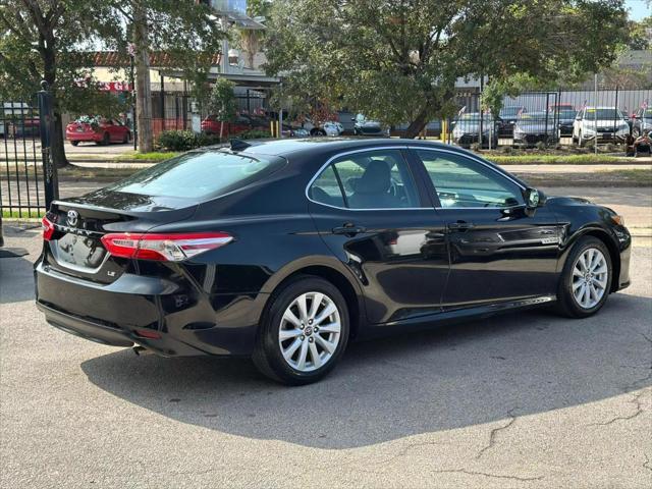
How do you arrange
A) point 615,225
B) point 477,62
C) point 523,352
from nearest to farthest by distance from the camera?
point 523,352 < point 615,225 < point 477,62

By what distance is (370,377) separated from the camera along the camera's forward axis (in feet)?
17.7

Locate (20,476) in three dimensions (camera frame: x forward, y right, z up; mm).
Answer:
(3854, -1477, -1122)

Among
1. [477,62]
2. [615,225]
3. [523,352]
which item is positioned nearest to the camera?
[523,352]

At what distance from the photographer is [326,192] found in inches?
212

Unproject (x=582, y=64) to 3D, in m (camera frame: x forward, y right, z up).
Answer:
(20.78, 6.69, 4.70)

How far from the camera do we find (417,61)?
21.7m

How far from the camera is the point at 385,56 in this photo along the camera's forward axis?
2134 centimetres

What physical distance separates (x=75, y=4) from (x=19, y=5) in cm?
306

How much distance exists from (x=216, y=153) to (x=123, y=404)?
6.50 feet

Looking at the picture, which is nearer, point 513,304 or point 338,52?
point 513,304

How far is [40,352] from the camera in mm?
5863

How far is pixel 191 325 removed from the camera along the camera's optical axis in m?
4.70

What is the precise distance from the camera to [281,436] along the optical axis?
4383 millimetres

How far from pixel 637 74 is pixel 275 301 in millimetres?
46581

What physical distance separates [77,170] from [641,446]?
20301mm

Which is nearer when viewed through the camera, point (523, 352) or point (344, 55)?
point (523, 352)

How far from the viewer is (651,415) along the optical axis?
4.77 metres

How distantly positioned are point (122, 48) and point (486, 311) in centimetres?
1730

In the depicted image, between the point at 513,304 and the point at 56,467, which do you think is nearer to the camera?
the point at 56,467

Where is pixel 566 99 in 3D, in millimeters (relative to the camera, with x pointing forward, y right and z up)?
(46906, 14200, 8556)

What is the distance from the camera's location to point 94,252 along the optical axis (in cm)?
495

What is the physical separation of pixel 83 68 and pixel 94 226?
1861cm
